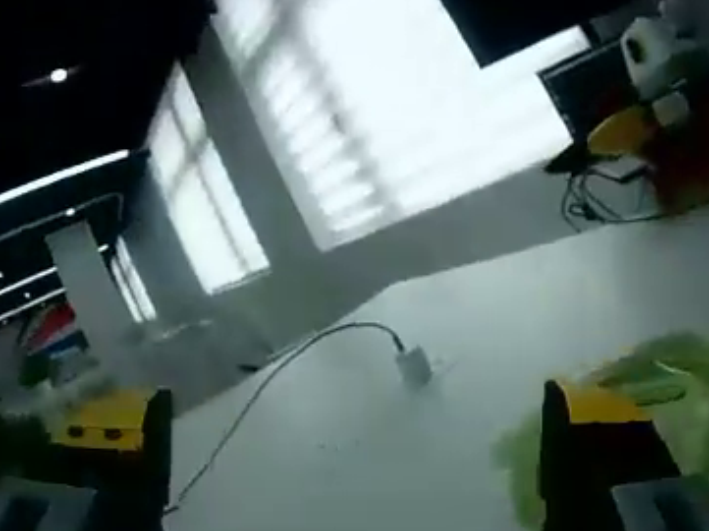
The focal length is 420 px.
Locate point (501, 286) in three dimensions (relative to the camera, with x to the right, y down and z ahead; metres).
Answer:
(0.302, 0.046, 0.818)

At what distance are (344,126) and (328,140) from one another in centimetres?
14.1

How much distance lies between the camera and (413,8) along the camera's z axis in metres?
1.365

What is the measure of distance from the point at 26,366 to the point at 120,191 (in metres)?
2.900

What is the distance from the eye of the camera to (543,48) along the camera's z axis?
1.095 m

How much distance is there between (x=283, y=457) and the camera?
53.6cm

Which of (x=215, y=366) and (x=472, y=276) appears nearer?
(x=472, y=276)

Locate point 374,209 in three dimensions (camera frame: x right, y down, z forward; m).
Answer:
(0.094, -0.267, 1.969)

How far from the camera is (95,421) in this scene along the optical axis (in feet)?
0.281

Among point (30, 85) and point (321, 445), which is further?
point (30, 85)

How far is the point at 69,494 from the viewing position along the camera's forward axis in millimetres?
60

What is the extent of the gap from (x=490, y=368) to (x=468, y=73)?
3.875 ft

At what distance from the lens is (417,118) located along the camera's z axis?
1587 mm

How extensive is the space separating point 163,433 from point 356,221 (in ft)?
6.613

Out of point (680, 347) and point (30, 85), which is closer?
point (680, 347)

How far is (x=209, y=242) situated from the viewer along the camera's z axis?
364.4cm

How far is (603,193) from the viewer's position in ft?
3.536
